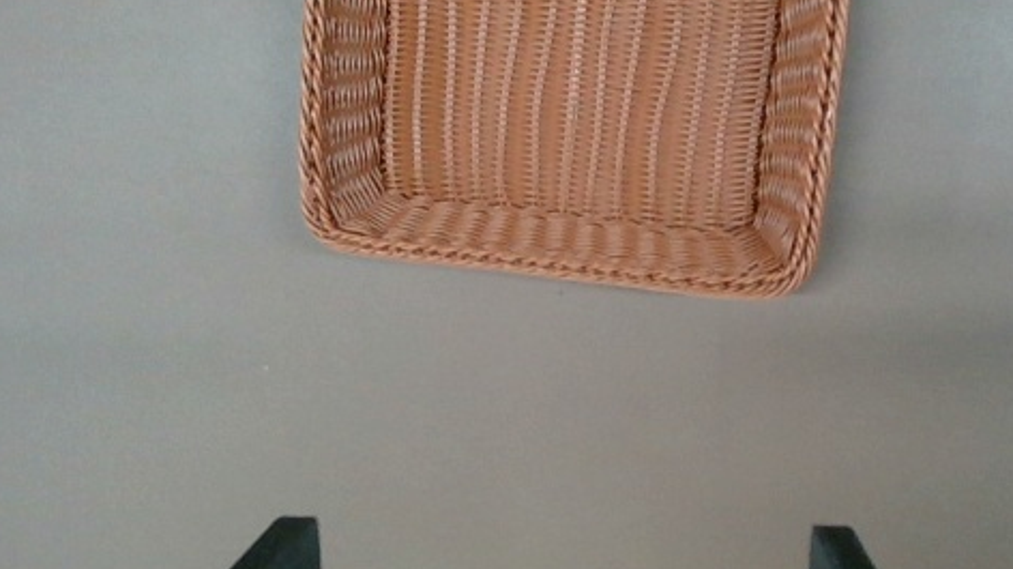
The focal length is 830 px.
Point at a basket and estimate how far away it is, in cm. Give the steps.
Pixel: (571, 84)
Endpoints: (305, 58), (835, 110)
Size in pixels = √((835 − 305)² + (110 − 58)²) = 533 px
Actual size ≈ 34.4 cm
Depth = focal length × actual size / size in pixels = 830 × 34.4 / 533 = 53.6 cm
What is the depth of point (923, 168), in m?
0.58
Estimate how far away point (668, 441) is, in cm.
62.2
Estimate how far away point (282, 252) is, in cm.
61.6
